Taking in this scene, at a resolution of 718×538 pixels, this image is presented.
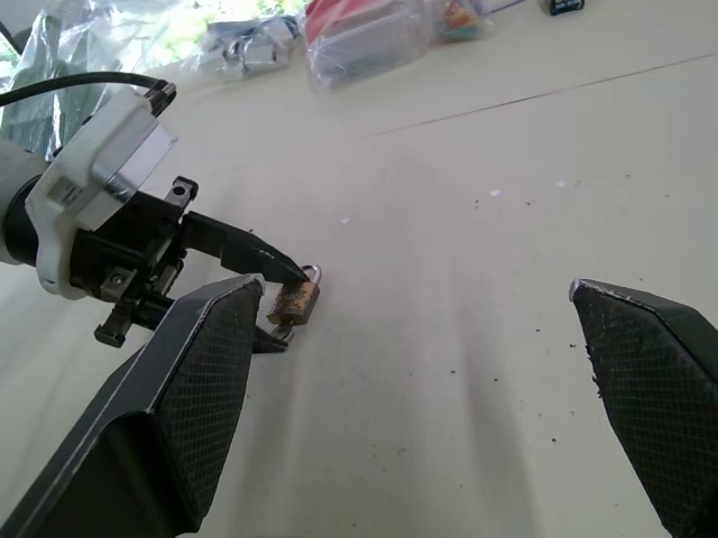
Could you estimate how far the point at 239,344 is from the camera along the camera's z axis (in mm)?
86

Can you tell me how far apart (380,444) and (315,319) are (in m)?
0.077

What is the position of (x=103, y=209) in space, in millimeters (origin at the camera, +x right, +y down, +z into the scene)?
(-95, -23, 167)

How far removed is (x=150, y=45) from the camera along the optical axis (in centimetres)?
63.6

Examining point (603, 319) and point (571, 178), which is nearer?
point (603, 319)

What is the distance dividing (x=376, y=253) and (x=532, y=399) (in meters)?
0.117

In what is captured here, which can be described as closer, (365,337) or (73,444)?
(73,444)

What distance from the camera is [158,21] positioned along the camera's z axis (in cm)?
64.5

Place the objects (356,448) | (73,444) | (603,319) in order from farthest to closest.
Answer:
(356,448)
(603,319)
(73,444)

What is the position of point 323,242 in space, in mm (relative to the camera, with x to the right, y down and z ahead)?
(-18, -16, 275)

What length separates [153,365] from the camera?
0.209ft

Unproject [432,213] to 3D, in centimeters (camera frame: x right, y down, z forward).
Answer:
(4.7, -3.3, 26.5)

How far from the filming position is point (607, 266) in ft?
0.663

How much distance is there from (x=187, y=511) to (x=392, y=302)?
17.1 centimetres

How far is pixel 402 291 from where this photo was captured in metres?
0.231

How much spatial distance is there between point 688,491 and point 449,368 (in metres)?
0.128

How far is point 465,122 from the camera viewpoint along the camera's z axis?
0.327 m

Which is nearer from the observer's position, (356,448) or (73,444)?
(73,444)

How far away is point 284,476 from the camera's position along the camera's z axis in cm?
18.4

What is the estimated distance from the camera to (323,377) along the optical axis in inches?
8.29

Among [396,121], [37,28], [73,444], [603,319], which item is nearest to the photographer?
[73,444]

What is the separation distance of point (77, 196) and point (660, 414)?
18.0 cm

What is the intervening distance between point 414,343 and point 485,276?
0.166ft
